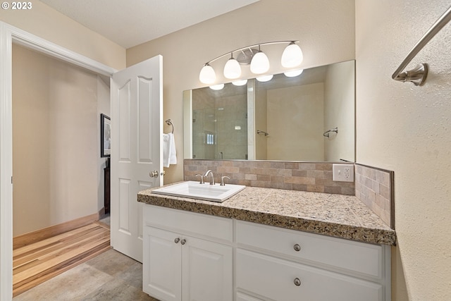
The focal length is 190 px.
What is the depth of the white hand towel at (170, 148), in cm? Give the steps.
Endpoints: (167, 133), (168, 167)
Actual size ≈ 35.9 cm
Apparent size = sqrt((168 - 167)^2 + (167 - 133)^2) = 34 px
Distance from the camera = focal length * actual size / apparent size = 190 * 35.9 / 34 = 200.6 cm
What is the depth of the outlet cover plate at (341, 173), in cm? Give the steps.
Endpoints: (332, 173), (354, 173)
Actual size ≈ 15.3 cm
Apparent size = 354 - 332 = 22 px
Distance from the camera = focal length * actual size / apparent size = 190 * 15.3 / 22 = 132.1 cm
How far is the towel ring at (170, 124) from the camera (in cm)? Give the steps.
Endpoints: (165, 120), (173, 133)
Actual size ≈ 17.4 cm
Apparent size = sqrt((173 - 165)^2 + (133 - 120)^2) = 15 px
Distance from the camera = focal length * actual size / apparent size = 190 * 17.4 / 15 = 220.4 cm
